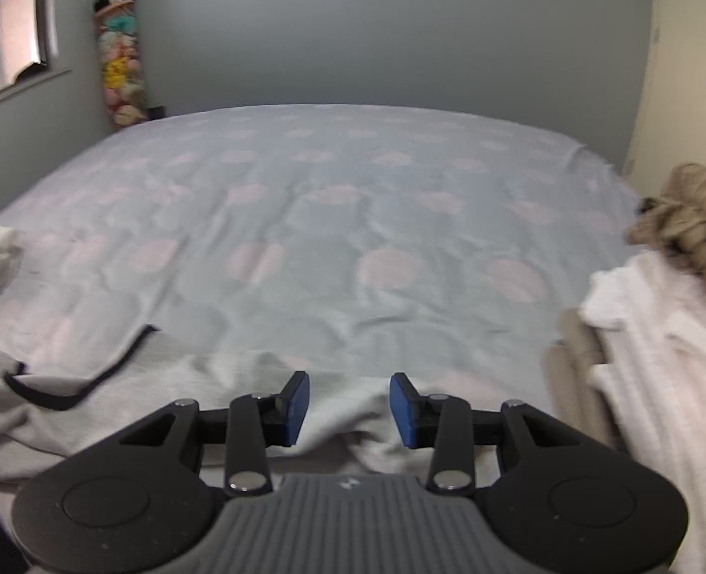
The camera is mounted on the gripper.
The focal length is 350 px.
Depth of the spot at 625,381 from the viewer (centimeters)?
=> 17.1 cm
Range to the spot at 598,541 (centimeters)?
=> 3.3 cm
Along the viewing direction, how far away is the spot at 339,134 (centimeters)?
=> 73.7 cm
The spot at 561,70 is how far from the camera (centimeters)?
=> 129.0 cm
Out of the spot at 305,34 and the spot at 460,490, which one is the farther away?
=> the spot at 305,34
